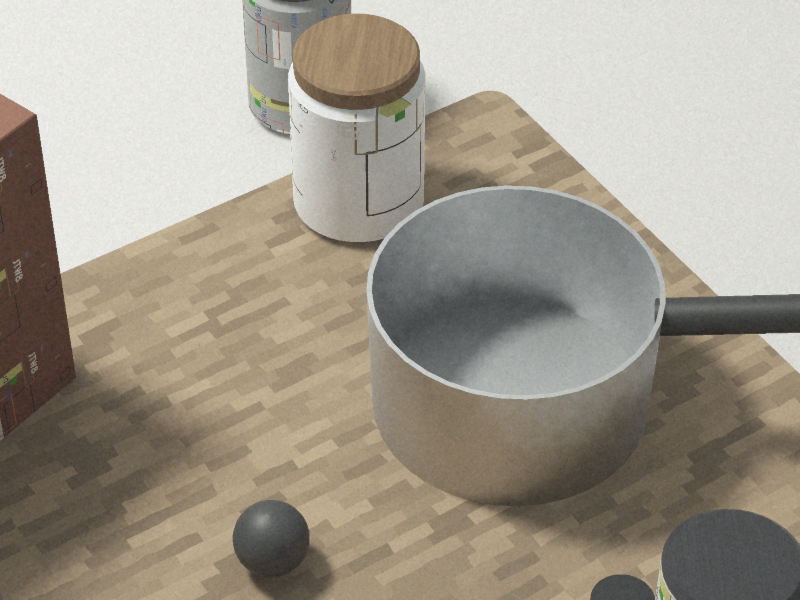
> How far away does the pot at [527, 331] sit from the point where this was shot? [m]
1.40 m.
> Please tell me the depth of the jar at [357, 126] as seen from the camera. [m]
1.38 m.
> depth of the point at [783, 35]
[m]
1.61 m.
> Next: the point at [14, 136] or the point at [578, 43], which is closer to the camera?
The point at [14, 136].
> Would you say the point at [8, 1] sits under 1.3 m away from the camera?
Nope.
